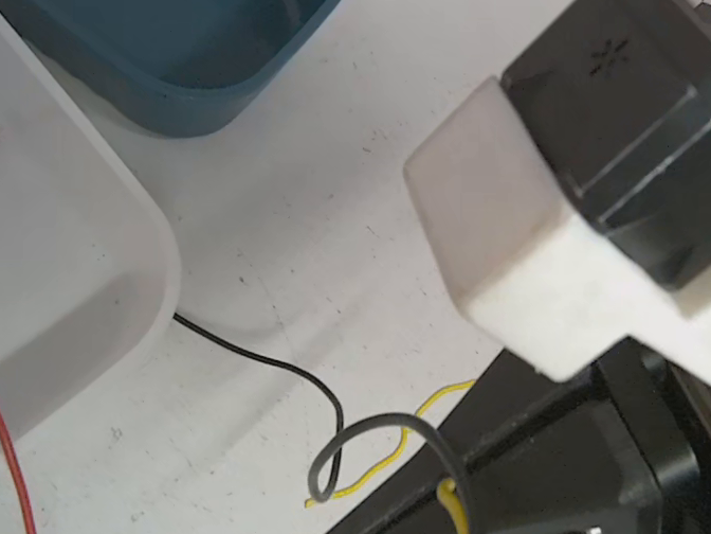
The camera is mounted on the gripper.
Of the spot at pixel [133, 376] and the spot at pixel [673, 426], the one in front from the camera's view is the spot at pixel [673, 426].
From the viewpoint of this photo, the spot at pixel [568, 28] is 8.8 cm away.
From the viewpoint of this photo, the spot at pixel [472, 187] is 9.0 cm away.
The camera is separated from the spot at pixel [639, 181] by 8.0 cm.
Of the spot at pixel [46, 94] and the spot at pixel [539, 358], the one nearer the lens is the spot at pixel [539, 358].
